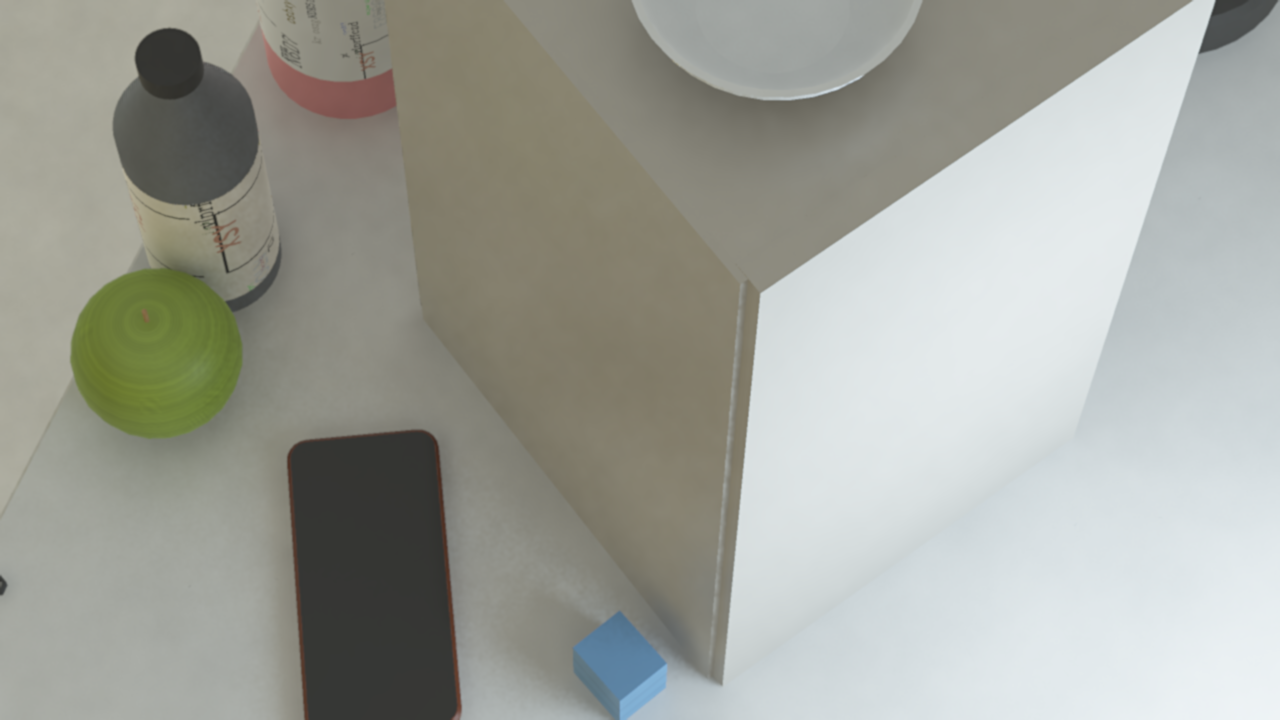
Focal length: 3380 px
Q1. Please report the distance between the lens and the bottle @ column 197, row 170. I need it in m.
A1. 1.6 m

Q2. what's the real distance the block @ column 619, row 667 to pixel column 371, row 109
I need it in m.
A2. 0.3 m

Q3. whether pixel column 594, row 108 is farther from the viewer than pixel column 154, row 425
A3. nope

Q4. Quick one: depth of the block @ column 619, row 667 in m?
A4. 1.6 m

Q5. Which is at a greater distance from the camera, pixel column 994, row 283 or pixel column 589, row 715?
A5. pixel column 589, row 715

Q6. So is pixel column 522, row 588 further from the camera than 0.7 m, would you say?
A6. yep

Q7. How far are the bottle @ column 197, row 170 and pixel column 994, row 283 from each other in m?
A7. 0.4 m

